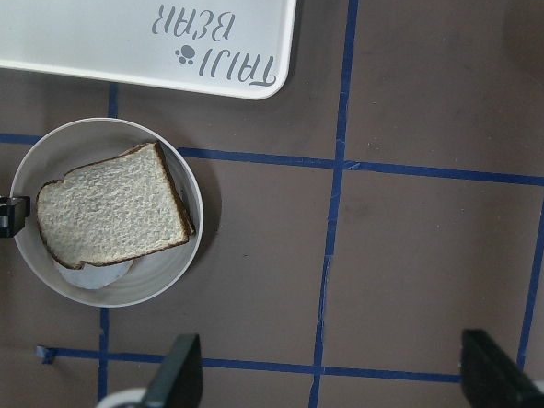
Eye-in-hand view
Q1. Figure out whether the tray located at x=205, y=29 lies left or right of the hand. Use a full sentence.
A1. The lateral correction needed for the tray located at x=205, y=29 is to the left.

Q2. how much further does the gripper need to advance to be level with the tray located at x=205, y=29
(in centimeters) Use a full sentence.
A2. Measured along the approach axis, the fingertips are short of the tray located at x=205, y=29 by 30.7 centimeters.

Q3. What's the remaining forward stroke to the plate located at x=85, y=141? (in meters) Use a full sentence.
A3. Along the gripper's pointing direction, the plate located at x=85, y=141 lies ahead of the fingertips by 0.294 meters.

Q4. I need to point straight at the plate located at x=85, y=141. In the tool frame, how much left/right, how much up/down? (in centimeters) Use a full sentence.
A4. Aligning the claw with the plate located at x=85, y=141 in the gripper frame takes 23.3 centimeters to the left and 7.3 centimeters up.

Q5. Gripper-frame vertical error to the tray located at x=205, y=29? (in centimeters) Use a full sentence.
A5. In the gripper's frame, the vertical correction needed to align with the tray located at x=205, y=29 is 18.8 centimeters up.

